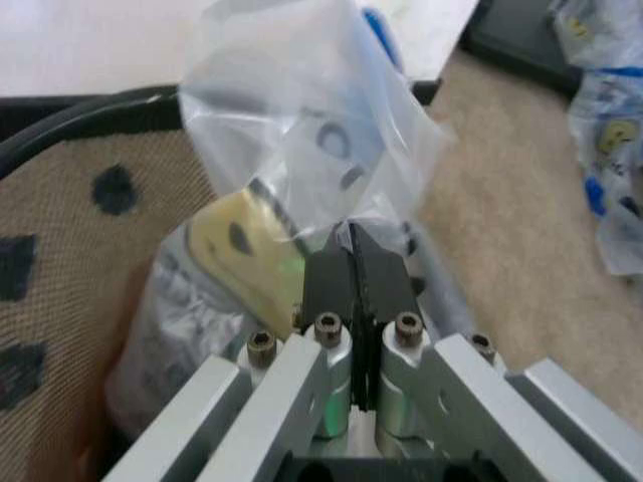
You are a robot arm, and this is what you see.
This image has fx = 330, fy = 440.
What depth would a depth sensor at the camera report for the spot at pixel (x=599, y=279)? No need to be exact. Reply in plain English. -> The depth of the spot at pixel (x=599, y=279) is 65 centimeters.
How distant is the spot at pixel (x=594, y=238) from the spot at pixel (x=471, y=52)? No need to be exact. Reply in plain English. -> The spot at pixel (x=471, y=52) and the spot at pixel (x=594, y=238) are 45 centimeters apart.
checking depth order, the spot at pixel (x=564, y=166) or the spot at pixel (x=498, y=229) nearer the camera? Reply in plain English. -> Between the spot at pixel (x=564, y=166) and the spot at pixel (x=498, y=229), the one closer to the camera is the spot at pixel (x=498, y=229).
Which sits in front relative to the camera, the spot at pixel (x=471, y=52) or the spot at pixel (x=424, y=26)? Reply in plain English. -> The nearer to the camera, of the spot at pixel (x=471, y=52) and the spot at pixel (x=424, y=26), is the spot at pixel (x=424, y=26).
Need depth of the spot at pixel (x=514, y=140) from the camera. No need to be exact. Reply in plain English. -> From where the picture was taken, the spot at pixel (x=514, y=140) is about 79 centimeters away.
